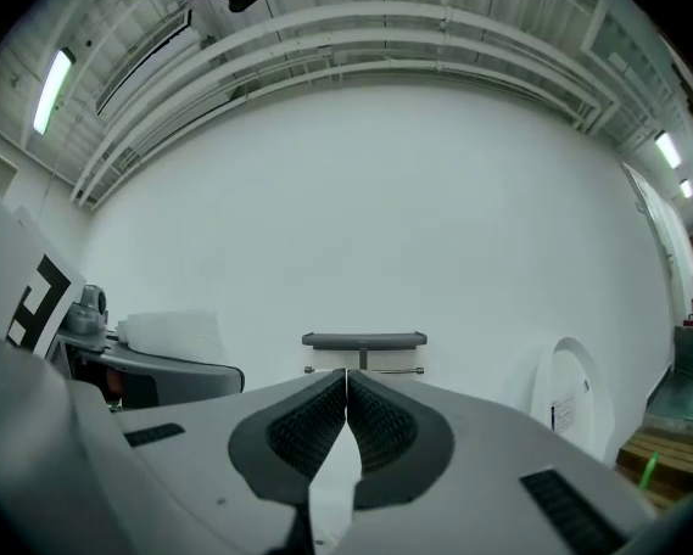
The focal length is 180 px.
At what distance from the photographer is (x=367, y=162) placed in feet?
2.23

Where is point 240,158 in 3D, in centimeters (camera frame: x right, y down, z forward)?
(-57.0, -63.9, 80.8)

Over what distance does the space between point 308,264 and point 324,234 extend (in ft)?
0.39

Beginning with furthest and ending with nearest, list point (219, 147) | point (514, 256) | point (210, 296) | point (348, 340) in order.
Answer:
point (219, 147)
point (210, 296)
point (514, 256)
point (348, 340)

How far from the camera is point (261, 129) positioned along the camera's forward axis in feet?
2.84

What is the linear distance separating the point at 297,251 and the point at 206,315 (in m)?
0.43

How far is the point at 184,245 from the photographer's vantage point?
70.7 centimetres

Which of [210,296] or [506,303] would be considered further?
[210,296]

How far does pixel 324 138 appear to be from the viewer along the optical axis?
0.76 meters

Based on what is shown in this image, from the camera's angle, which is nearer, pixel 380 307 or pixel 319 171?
pixel 380 307

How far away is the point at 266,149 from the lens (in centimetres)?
79.5

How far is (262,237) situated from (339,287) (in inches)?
13.74

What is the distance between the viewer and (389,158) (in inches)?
26.48

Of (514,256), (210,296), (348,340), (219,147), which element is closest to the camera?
(348,340)

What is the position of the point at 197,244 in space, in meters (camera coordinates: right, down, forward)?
(-0.668, -0.150, 0.690)

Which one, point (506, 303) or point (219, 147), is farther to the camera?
point (219, 147)

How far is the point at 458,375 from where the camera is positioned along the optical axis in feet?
1.47

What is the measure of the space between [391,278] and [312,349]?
317 mm

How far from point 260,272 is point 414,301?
1.683 ft

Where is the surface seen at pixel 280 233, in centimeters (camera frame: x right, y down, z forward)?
(-23.7, -16.0, 63.2)

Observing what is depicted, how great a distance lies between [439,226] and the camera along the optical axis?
0.57m

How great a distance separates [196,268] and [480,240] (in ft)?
3.61

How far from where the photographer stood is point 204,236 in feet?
2.28
